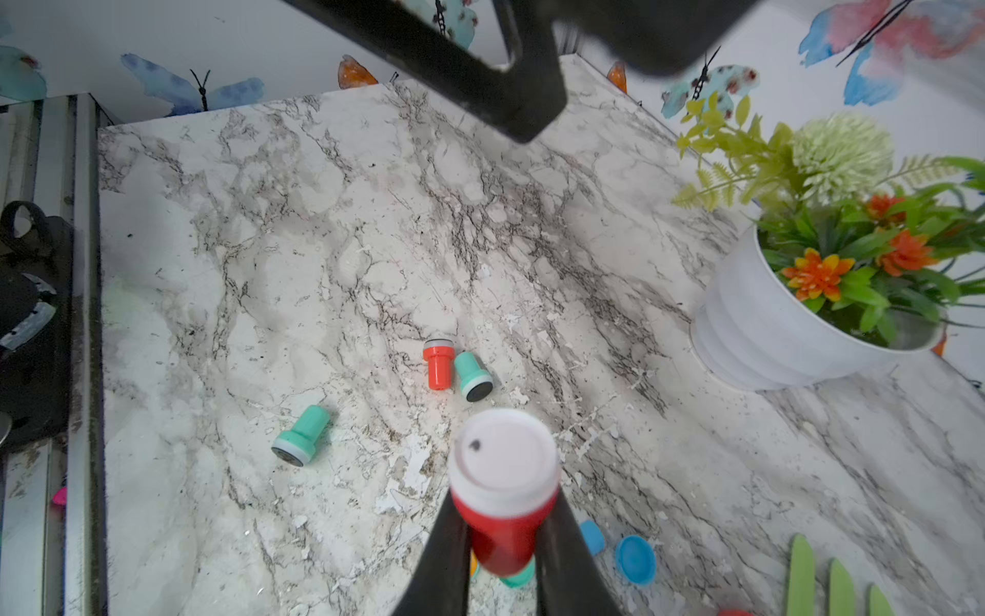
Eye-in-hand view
### In a camera frame with z pointing forward, is the z-offset from the frosted white cap near (504, 465) to the teal cap near (292, 445) positive or negative?
positive

### After exchanging the positions of the frosted white cap near (504, 465) and the teal cap near (292, 445), would the camera see the teal cap near (292, 445) as the nearer of the two?
yes

### If I want a cropped picture showing the blue cap near (634, 553) without the teal cap near (292, 445), should I cut from the left or right side?
left

### When the blue cap near (634, 553) is pulled away from the teal cap near (292, 445), which side of the blue cap near (634, 553) goes last, right or left?
left

### If the photo is trimmed a little at a time from the bottom, which of the blue cap near (634, 553) or the teal cap near (292, 445) gets cut off first?
the blue cap

